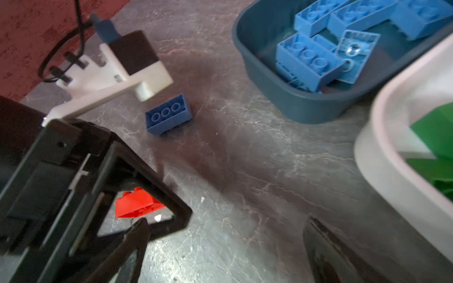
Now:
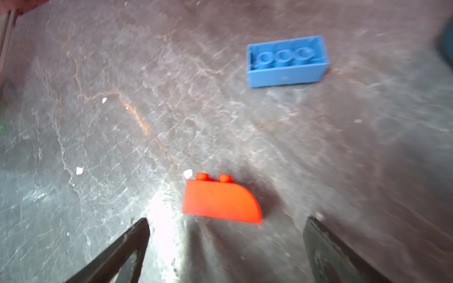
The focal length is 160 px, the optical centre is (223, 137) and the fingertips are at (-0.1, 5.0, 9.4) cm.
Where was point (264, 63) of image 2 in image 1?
[156, 120]
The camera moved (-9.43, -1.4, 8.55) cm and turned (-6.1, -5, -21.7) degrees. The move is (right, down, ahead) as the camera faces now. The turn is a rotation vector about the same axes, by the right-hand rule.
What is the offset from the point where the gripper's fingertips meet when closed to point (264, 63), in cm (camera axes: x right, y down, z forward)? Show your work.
Same point in image 1: (156, 120)
Lens distortion: small
Without the rotation = (156, 120) rotated by (6.1, 5, 21.7) degrees = (184, 83)
Parallax in x = 184 - 264 = -80 px
Pixels from centre = 184 - 223 = -39 px
Depth = (focal length · move right - pixels from centre · move ahead) / parallax = (160 · (-9.43) - (-39) · 8.55) / (-80) = (-1508.8 - (-333.45)) / (-80) = -1175.35 / (-80) = 14.7 cm
Right of the camera ≈ 3.8 cm
Down from the camera ≈ -6.4 cm
Offset = (right, down, depth) - fingertips = (3.8, -6.4, 14.7) - (-0.1, 5.0, 9.4) = (3.9, -11.4, 5.3) cm
Would the fingertips close on that exact spot? no
